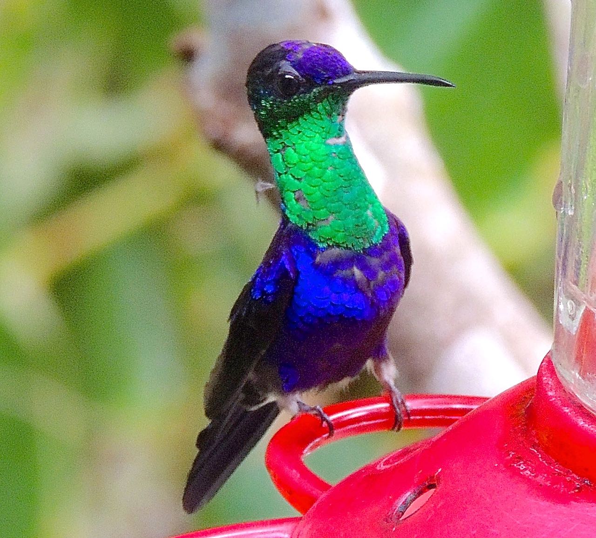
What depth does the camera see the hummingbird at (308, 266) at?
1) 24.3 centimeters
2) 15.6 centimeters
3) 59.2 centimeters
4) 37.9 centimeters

1

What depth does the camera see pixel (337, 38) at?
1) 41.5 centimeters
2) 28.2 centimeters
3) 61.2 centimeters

2

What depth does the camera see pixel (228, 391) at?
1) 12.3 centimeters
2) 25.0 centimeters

2

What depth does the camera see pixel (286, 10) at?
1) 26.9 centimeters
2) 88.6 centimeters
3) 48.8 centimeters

1

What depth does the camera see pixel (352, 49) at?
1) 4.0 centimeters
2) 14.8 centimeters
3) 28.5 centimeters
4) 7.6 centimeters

3

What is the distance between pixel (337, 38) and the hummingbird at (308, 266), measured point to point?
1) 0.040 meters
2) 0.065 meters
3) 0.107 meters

2

